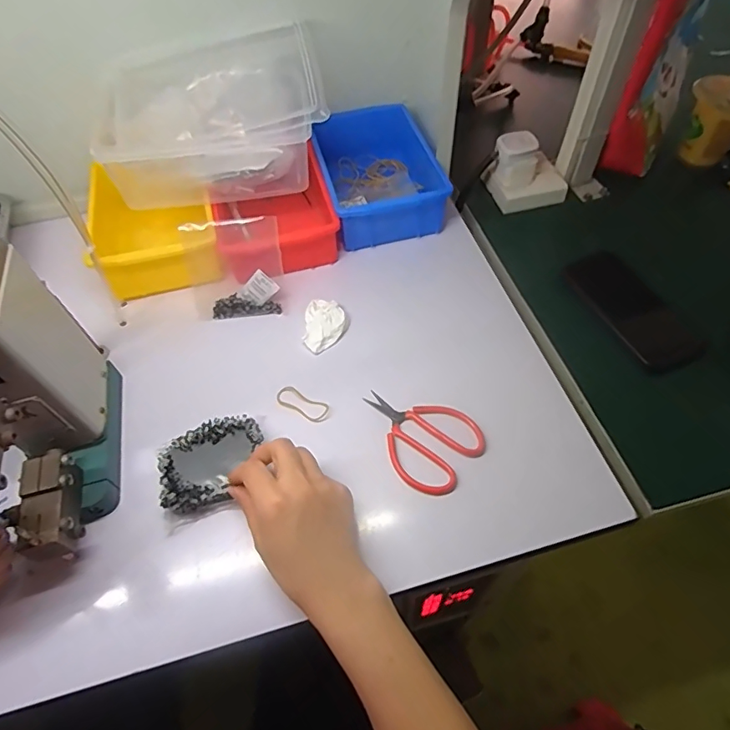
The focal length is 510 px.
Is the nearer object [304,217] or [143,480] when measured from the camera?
[143,480]

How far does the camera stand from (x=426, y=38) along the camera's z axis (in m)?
0.631

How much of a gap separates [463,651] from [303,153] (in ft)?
3.095

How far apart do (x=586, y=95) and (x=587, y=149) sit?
7.3 centimetres

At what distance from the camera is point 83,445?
17.24 inches

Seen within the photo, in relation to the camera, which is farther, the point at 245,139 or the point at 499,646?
the point at 499,646

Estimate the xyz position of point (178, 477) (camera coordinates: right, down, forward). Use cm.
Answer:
(-15.9, 9.6, 43.0)

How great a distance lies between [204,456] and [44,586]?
155mm

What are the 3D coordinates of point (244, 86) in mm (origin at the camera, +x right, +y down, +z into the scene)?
(-136, -313, 569)

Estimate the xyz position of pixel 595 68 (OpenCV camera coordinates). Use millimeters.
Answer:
(270, -347, 591)

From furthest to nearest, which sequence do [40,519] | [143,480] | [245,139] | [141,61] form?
[141,61]
[245,139]
[143,480]
[40,519]

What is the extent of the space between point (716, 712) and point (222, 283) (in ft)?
3.982

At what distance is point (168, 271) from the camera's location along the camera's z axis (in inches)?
21.73

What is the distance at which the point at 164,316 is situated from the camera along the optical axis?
0.568m

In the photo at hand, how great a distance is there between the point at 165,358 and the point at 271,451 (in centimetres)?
21.0

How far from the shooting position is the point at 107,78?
1.899 ft

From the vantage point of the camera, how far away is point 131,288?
553 mm

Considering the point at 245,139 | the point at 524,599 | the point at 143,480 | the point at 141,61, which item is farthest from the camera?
the point at 524,599

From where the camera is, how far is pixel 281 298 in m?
0.567

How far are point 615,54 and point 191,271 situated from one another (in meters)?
0.533

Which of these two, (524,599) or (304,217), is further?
(524,599)

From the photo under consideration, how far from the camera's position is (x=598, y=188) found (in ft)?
2.307

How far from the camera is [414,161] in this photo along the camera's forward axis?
2.244ft
